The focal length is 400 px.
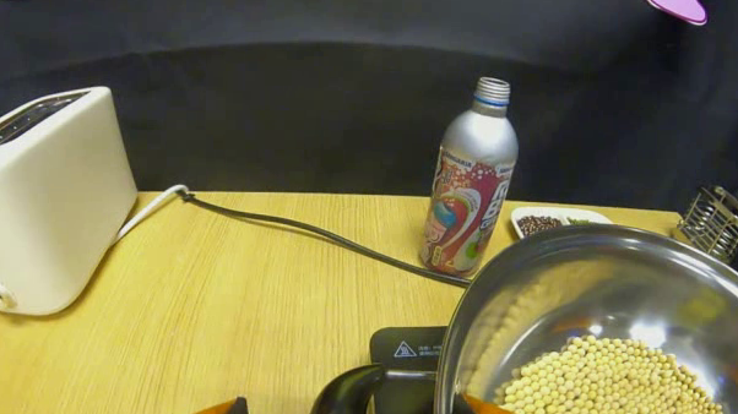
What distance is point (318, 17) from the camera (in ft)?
1.471

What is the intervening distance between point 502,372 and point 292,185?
0.435 metres

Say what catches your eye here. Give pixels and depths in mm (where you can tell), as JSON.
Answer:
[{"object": "metal bottle", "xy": [470, 195], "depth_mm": 290}, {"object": "steel pot", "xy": [633, 268], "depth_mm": 221}, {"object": "black induction cooktop", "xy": [406, 348]}, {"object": "white toaster", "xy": [26, 195], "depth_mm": 205}]

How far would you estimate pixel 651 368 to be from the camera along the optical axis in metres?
0.194

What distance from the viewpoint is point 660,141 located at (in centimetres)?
55.0

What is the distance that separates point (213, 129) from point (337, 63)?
0.194 m

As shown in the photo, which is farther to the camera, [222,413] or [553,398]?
[553,398]

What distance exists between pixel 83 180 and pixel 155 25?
0.911 feet

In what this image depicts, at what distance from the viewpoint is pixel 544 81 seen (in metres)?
0.502

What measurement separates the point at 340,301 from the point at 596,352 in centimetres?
20.0

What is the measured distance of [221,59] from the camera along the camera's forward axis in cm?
45.5

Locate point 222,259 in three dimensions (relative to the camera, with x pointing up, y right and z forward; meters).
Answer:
(-0.052, -0.134, 0.338)

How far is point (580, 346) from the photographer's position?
216 mm

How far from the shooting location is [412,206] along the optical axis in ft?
1.445

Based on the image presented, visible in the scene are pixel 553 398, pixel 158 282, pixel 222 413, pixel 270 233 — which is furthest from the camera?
pixel 270 233

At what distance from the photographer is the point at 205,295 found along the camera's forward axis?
0.971 feet

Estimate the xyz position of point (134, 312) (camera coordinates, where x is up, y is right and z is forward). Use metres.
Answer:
(-0.094, -0.192, 0.268)

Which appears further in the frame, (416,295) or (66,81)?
(66,81)
